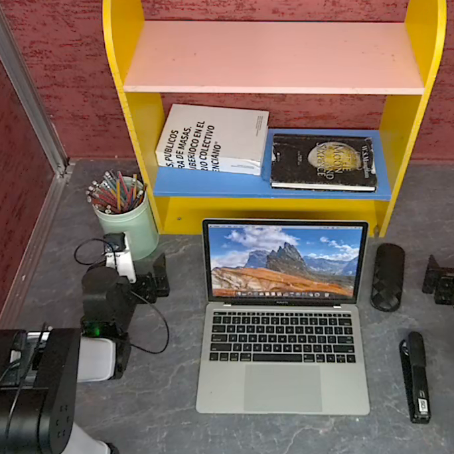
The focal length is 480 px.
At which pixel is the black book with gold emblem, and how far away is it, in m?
(322, 163), 1.009 m
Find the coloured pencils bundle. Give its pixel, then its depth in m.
(116, 192), 0.967 m
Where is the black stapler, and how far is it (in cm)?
(419, 406), 82.1 cm
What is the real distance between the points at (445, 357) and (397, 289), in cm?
15.2
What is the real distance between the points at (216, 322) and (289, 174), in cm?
33.1
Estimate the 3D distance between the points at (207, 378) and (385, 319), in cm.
36.6
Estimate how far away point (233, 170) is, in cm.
101.2
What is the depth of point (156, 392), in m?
0.867
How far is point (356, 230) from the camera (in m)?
0.870
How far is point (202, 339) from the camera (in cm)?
92.1
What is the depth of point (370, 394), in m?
0.865
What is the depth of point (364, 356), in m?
0.904
